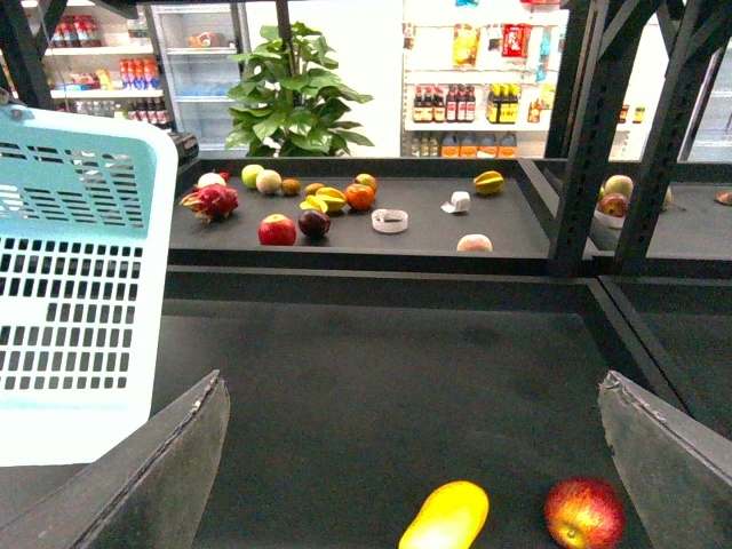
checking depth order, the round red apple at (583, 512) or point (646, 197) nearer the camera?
The round red apple at (583, 512).

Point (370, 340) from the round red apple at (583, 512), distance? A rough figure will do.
About 44 cm.

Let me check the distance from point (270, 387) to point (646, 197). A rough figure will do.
About 74 cm.

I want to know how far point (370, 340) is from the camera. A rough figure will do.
About 83 cm.

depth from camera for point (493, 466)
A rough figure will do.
About 60 cm.

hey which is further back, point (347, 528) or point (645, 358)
Point (645, 358).

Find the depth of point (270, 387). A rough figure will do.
About 74 cm.

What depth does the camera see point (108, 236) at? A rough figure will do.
About 53 cm.

